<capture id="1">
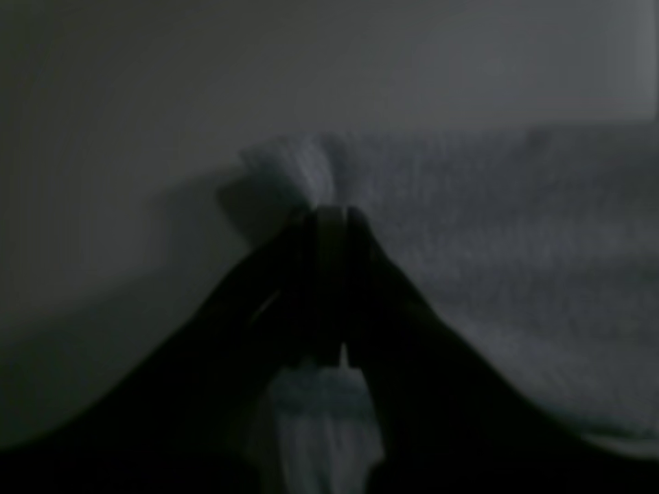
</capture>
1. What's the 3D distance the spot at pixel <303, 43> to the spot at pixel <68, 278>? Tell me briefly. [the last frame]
Around 0.119 m, point to point.
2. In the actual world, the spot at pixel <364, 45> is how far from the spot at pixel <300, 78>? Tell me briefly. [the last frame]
Looks like 0.026 m.
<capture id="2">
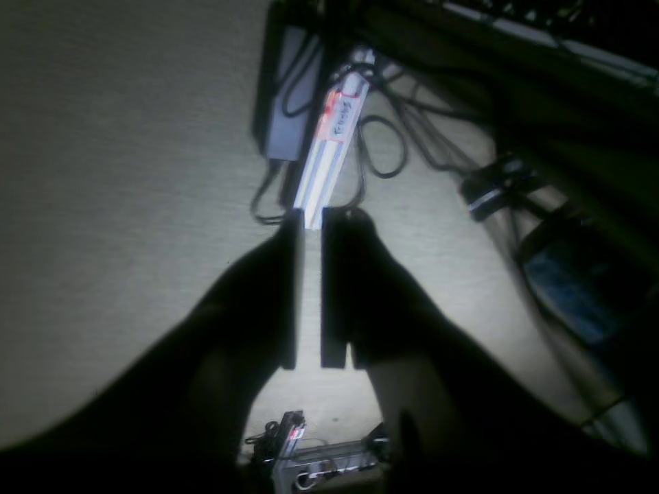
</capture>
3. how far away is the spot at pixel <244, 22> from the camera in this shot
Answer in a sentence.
It's 0.511 m away.
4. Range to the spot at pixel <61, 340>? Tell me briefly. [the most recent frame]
Roughly 0.785 m from the viewpoint.
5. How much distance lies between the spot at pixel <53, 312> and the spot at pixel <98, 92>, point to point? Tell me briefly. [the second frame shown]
Around 0.472 m.
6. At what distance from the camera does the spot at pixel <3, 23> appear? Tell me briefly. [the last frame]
About 0.454 m from the camera.
